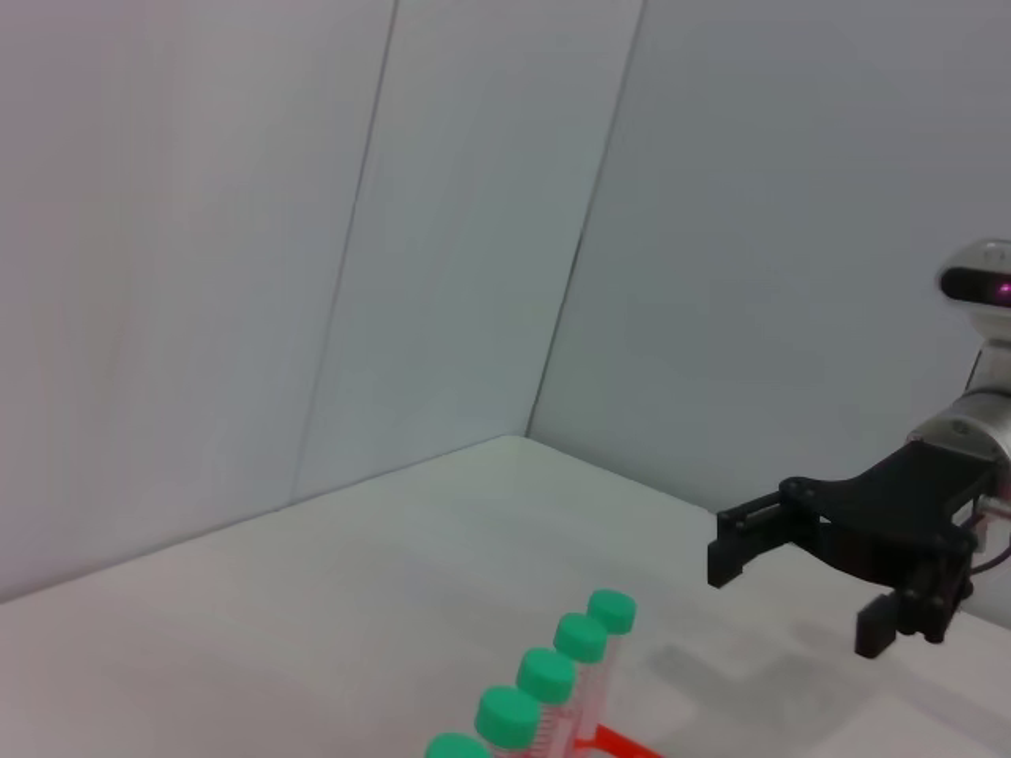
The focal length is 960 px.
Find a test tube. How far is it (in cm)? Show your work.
Position in the image: (507, 719)
Opposite edges: (476, 722), (537, 722)
Size in pixels = 537 - 476 = 61 px
Physical size ≈ 2.1 cm
Depth = focal length · physical size / size in pixels = 960 · 2.1 / 61 = 33.0 cm
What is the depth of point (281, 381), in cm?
65.4
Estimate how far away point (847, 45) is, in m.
0.870
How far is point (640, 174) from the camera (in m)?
0.969
